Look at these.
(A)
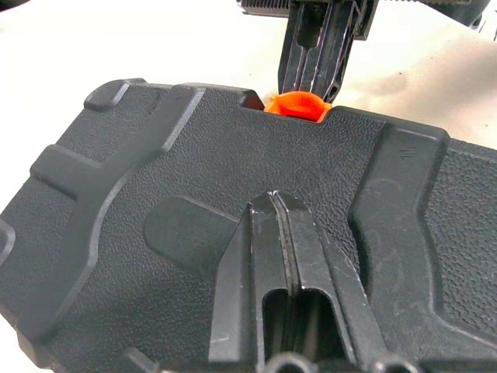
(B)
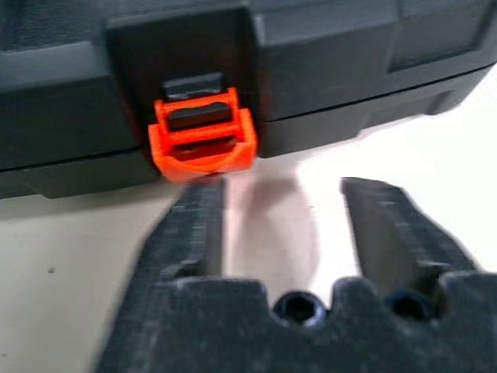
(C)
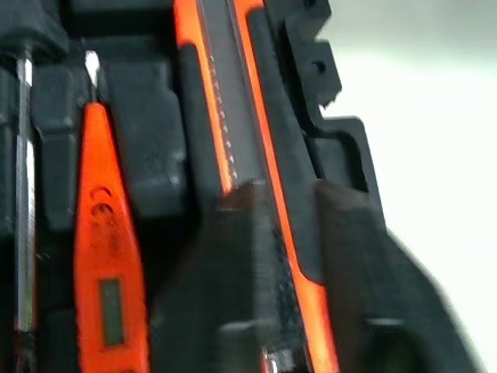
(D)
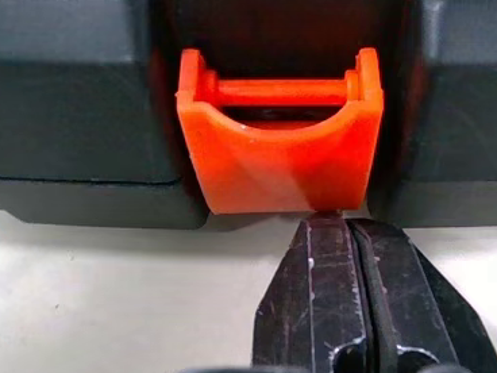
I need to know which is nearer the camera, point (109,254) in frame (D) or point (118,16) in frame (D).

point (118,16) in frame (D)

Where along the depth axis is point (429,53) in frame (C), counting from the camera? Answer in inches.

about 6.9 in

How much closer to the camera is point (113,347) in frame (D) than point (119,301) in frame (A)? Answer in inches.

1.0 in

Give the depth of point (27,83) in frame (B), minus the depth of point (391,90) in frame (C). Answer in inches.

-3.5 in

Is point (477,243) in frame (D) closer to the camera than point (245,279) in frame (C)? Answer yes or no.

no

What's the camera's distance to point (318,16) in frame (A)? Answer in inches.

about 5.4 in

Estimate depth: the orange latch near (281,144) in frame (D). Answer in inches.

about 2.8 in

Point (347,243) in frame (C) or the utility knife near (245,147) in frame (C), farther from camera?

the utility knife near (245,147) in frame (C)

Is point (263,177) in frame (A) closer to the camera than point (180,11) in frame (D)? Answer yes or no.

no

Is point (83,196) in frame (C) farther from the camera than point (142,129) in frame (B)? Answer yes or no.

yes

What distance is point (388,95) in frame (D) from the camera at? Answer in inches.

about 3.0 in

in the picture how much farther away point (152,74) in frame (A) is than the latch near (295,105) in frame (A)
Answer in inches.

about 3.0 in

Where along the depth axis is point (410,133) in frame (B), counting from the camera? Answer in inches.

about 5.1 in

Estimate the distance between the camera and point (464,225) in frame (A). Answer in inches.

about 4.1 in

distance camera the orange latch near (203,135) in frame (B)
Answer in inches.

about 3.9 in

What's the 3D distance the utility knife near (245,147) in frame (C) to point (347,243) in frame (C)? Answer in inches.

about 2.5 in

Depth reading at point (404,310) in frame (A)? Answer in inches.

about 3.8 in

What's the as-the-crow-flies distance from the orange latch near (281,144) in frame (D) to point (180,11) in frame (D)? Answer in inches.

about 0.8 in

